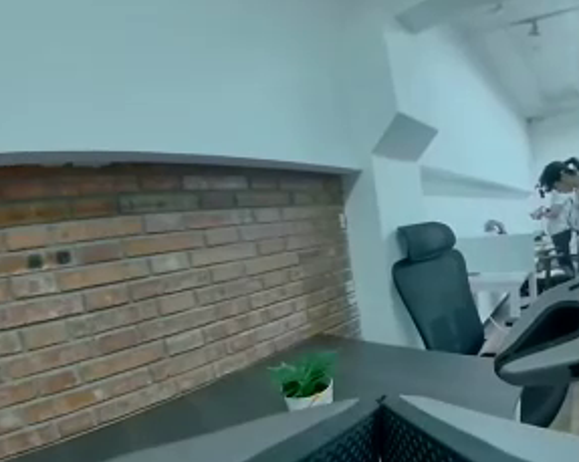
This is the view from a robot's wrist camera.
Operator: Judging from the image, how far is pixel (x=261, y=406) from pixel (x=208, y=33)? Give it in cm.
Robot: Approximately 105.1 cm.
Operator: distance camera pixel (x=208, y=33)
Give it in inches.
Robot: Approximately 33.8 in.
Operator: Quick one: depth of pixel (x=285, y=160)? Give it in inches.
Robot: Approximately 40.1 in.
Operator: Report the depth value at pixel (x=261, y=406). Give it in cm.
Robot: Approximately 73.3 cm.
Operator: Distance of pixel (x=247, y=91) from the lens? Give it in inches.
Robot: Approximately 37.1 in.
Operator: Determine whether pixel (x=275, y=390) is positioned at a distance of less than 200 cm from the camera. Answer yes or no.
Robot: Yes.
